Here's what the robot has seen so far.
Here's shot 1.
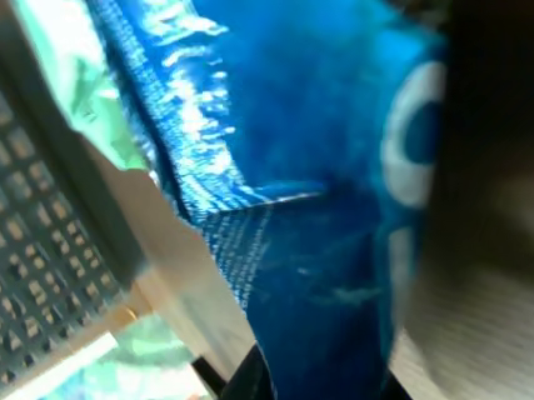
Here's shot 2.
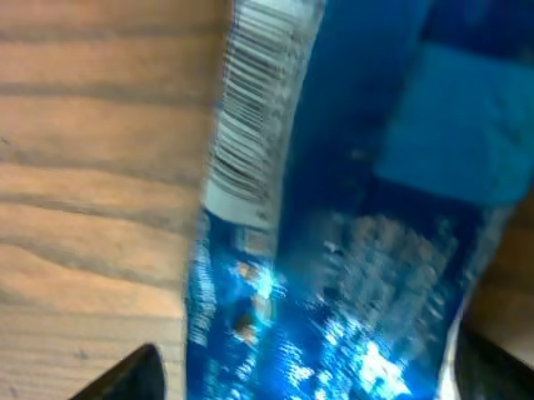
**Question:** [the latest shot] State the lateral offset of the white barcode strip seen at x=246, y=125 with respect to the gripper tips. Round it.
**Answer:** Left: 1 cm

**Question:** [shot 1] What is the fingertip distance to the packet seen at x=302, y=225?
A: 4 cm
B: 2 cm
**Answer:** A

